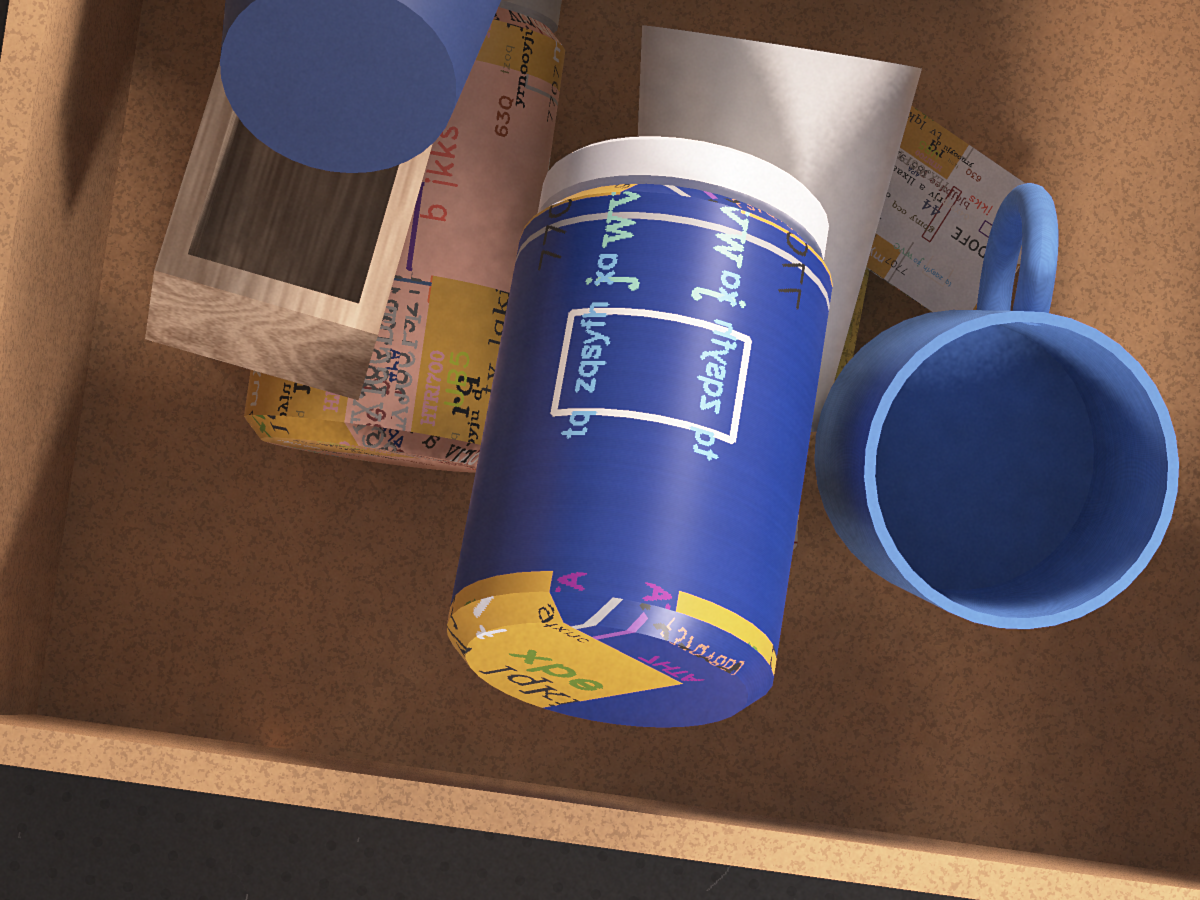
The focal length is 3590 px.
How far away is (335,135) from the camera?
0.94m

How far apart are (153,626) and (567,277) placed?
247 mm

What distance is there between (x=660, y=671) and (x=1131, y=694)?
0.25 meters

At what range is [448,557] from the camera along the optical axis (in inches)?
44.93

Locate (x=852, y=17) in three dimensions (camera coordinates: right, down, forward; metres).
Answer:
(0.081, -0.139, 1.154)

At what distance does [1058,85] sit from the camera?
45.38 inches

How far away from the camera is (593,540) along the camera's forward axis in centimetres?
92.0

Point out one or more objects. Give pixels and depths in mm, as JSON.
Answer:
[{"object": "jar", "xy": [646, 436], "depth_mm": 931}]

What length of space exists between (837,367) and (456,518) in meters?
0.14

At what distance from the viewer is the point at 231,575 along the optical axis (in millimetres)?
1141

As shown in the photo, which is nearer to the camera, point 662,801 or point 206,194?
point 206,194

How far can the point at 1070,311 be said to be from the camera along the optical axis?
1.15m

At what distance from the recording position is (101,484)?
114.3cm

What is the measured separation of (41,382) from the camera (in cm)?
106.0

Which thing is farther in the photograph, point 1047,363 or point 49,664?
point 49,664

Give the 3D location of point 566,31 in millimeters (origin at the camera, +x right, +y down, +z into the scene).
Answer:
(-11, -135, 1154)

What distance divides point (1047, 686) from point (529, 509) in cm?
26.9

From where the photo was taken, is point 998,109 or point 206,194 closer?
point 206,194
